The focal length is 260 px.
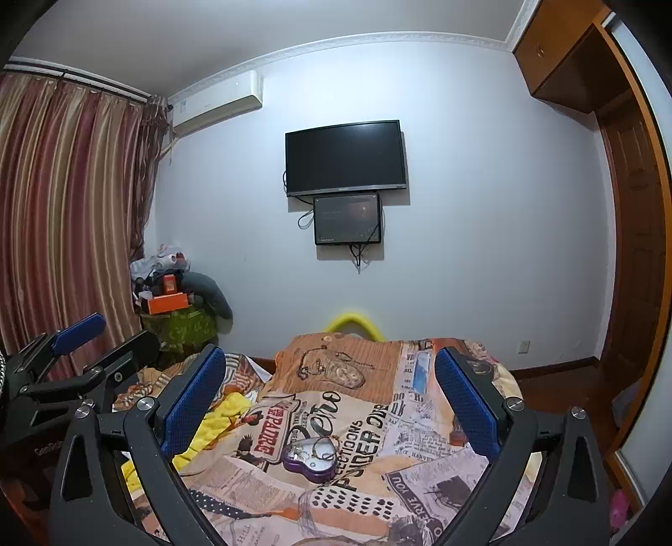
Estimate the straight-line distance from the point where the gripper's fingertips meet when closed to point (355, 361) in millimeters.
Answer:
779

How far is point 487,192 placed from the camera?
1.299 m

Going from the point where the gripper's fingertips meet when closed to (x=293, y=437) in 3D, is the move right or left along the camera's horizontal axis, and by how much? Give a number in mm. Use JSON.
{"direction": "left", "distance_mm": 72}

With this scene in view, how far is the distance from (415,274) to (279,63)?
187.0 centimetres

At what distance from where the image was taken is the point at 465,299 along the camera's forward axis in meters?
1.433

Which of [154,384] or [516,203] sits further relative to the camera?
[516,203]

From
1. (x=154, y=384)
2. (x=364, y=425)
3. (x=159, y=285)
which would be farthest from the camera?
(x=159, y=285)

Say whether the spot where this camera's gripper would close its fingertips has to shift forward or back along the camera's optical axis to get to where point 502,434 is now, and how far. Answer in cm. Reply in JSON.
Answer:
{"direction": "back", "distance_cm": 6.6}

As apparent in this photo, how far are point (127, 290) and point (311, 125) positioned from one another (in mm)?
1731

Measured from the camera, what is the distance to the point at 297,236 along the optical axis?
163.5cm

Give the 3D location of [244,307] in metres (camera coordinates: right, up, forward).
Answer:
(-0.601, -0.212, 1.807)

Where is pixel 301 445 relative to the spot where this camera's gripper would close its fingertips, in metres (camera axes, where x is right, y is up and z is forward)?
(-0.050, -0.283, 0.289)

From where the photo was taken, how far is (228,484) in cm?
30.1

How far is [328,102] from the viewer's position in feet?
4.750

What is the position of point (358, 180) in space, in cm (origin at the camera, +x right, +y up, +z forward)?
(17.7, 56.3, 142.3)

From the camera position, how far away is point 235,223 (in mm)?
1731

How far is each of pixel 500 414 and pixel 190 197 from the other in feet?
7.222

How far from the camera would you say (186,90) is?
163.7cm

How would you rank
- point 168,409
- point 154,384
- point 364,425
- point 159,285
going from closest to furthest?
1. point 168,409
2. point 364,425
3. point 154,384
4. point 159,285

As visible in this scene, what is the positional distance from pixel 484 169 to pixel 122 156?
260.9 centimetres

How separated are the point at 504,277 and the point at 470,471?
1368 mm

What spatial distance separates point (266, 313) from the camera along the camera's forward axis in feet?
5.805

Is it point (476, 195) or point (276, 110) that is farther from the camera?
point (276, 110)

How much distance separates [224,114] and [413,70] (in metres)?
1.430

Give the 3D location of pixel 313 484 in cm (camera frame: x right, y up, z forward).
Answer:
(-2.4, -34.9, 33.6)

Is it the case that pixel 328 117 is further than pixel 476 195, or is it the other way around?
pixel 328 117

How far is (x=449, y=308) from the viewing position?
1.466 meters
